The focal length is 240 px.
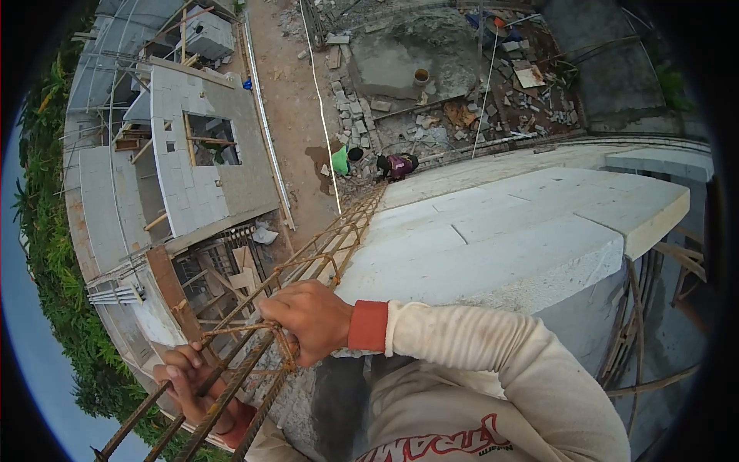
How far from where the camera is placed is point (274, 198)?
5.274 metres

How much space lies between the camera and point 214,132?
5082 mm

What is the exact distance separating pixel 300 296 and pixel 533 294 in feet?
1.116

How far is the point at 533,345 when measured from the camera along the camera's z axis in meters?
0.201

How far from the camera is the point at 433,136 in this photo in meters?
4.785

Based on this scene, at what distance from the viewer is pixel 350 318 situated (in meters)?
0.289

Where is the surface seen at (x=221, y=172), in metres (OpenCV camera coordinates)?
(-2.625, -1.216, 3.769)

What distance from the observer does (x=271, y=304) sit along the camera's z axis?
251mm

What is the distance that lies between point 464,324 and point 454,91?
5.498m

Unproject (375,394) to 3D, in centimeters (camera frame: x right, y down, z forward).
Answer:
(3.6, 39.5, 50.4)

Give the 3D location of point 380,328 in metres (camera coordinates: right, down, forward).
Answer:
(0.023, 0.112, 0.276)

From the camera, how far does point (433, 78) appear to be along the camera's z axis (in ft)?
14.379

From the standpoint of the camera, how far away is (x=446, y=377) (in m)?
0.421

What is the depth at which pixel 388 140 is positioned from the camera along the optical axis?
16.311 feet

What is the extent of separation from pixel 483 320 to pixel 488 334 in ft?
0.066

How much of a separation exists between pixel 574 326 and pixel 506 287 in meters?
2.210

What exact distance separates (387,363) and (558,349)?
457 millimetres
